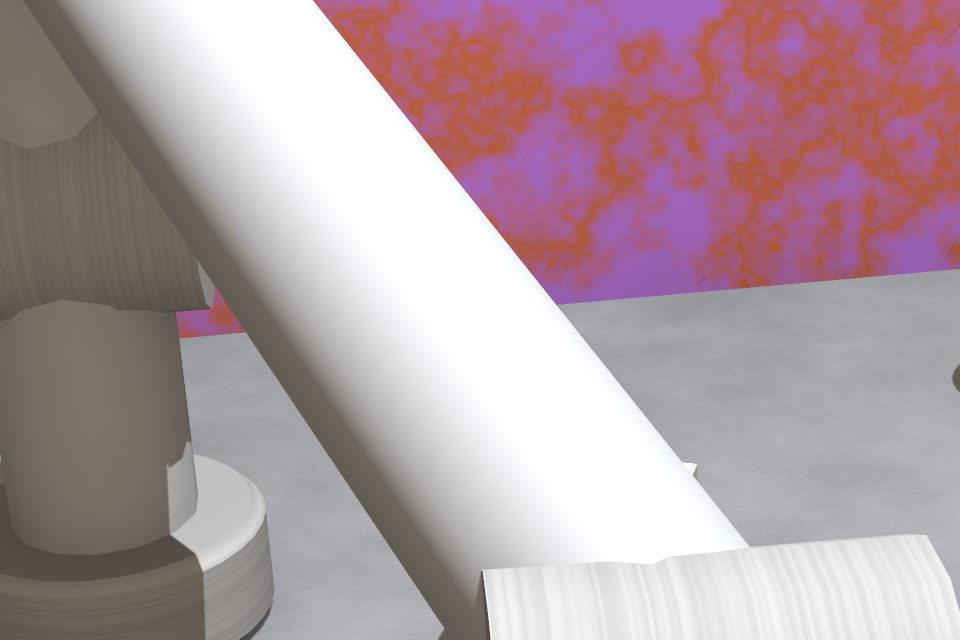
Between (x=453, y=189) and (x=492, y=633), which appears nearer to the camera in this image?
(x=492, y=633)

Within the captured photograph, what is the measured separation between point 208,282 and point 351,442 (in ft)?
0.673

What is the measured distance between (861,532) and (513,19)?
0.260 m

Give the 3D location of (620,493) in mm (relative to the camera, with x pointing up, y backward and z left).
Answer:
(-31, -387, -25)

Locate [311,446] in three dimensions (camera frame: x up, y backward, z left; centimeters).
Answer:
(-4.4, -76.5, 5.9)

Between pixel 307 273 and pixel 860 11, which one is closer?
pixel 307 273

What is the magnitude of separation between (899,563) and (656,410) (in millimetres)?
405

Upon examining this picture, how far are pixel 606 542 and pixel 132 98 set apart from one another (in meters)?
0.161

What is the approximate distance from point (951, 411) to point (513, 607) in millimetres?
426

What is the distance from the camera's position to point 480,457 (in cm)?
39.5

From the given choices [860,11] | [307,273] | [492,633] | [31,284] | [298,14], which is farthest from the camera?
[860,11]

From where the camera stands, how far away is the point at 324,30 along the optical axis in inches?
18.71

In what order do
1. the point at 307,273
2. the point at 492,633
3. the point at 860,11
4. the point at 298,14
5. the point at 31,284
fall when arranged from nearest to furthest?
1. the point at 492,633
2. the point at 307,273
3. the point at 298,14
4. the point at 31,284
5. the point at 860,11

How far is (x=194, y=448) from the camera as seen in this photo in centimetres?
77.0

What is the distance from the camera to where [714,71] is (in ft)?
2.781

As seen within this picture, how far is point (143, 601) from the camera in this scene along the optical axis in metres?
0.609

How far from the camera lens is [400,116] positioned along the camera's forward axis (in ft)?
1.511

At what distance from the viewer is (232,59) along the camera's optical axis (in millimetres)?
460

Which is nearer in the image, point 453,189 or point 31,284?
point 453,189

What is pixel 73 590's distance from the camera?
1.990 feet

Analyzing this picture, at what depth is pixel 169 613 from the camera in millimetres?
613

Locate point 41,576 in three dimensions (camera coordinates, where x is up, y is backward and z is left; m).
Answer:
(-0.072, -0.611, 0.123)

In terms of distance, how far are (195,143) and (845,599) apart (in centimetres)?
17.4
